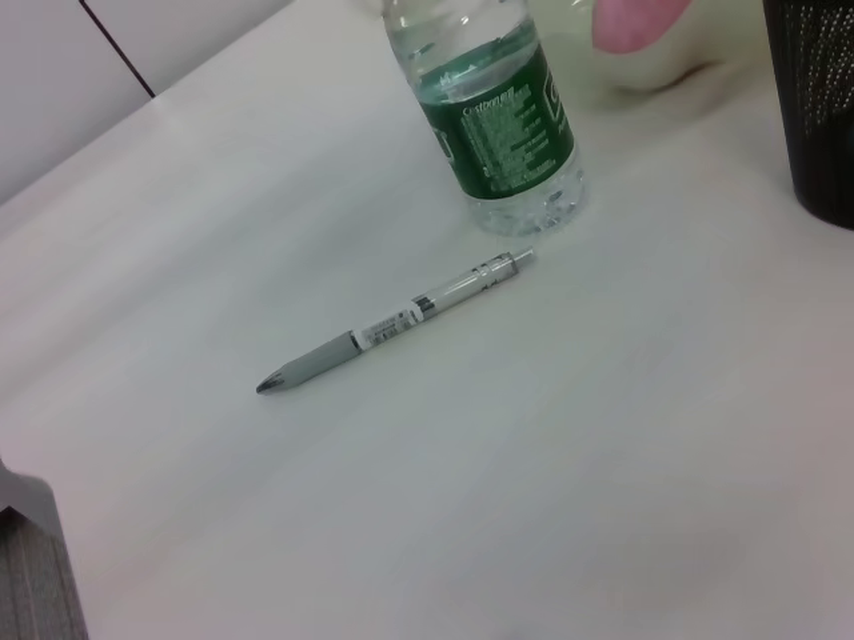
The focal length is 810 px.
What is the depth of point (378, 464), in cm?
33.4
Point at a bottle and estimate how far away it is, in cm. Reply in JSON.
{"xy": [470, 56], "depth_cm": 33.2}
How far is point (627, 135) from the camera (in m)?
0.422
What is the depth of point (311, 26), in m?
0.747
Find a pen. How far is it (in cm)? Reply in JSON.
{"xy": [502, 267], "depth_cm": 37.6}
